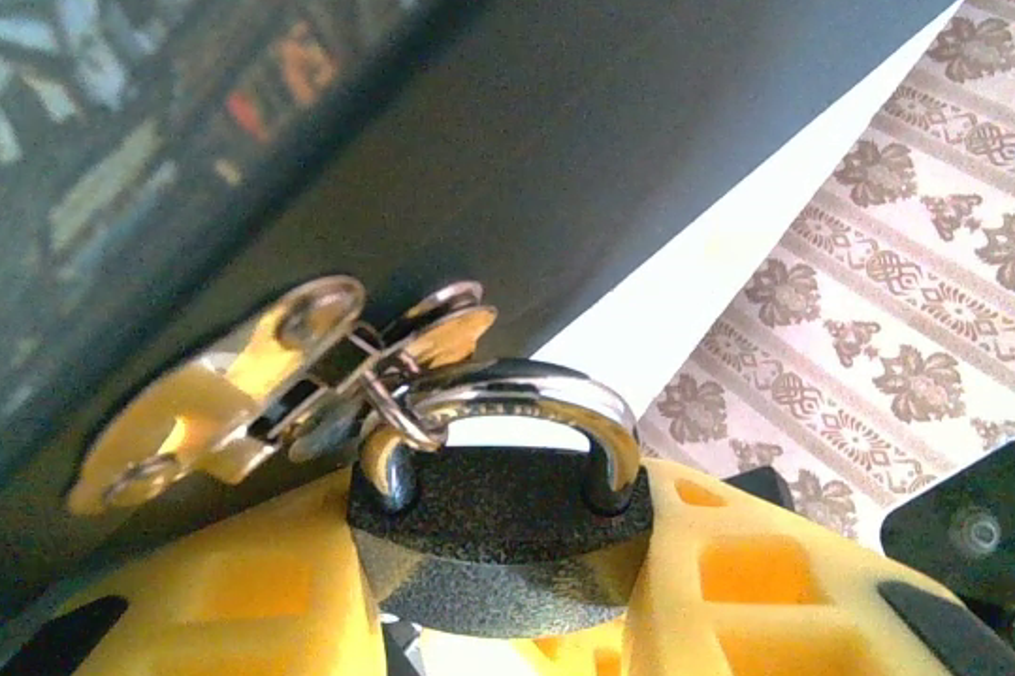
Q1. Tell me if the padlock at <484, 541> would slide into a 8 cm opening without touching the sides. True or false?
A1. true

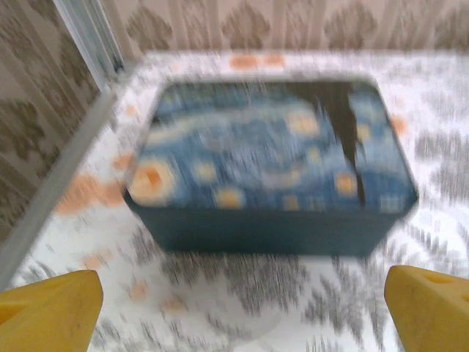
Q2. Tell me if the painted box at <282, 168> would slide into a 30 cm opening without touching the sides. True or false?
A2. true

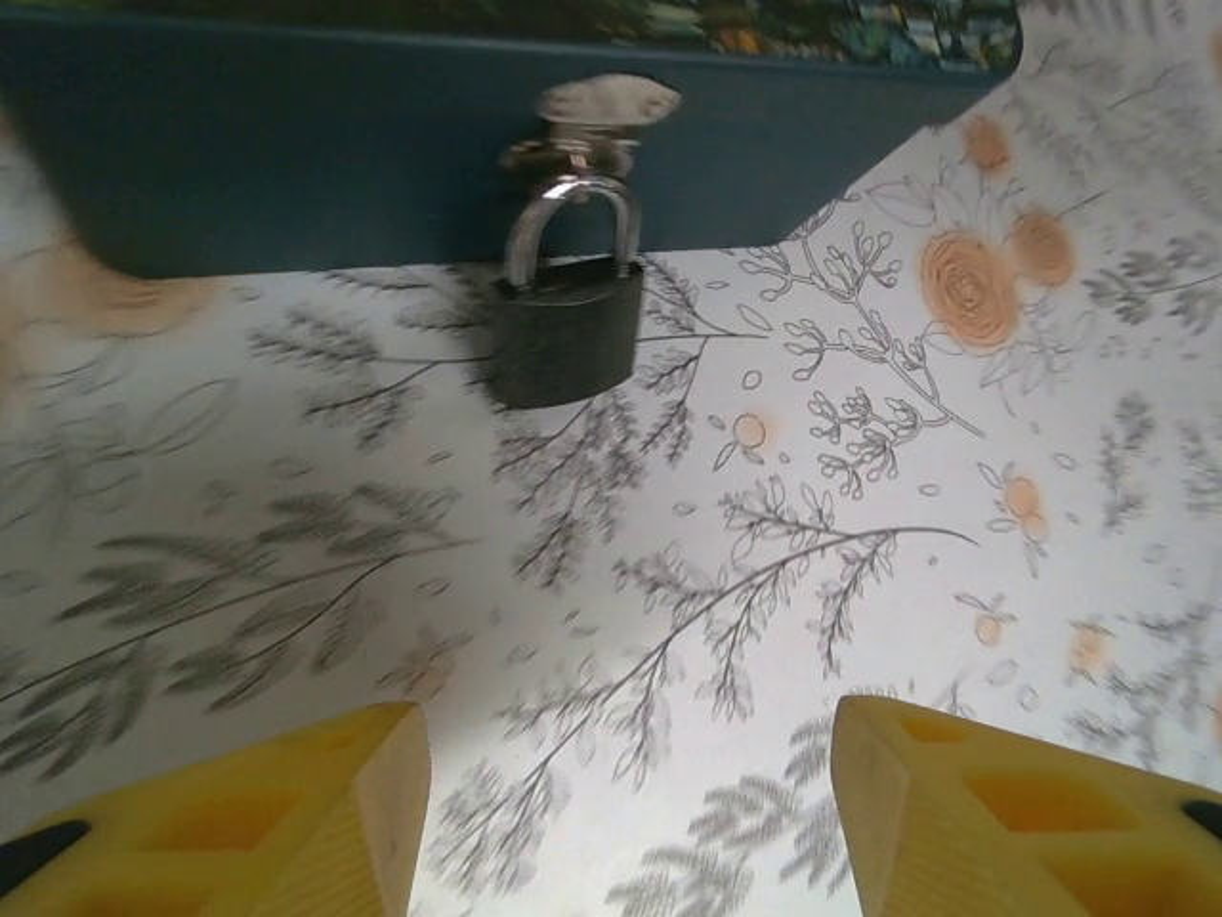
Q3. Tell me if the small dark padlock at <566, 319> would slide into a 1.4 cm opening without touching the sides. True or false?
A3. false

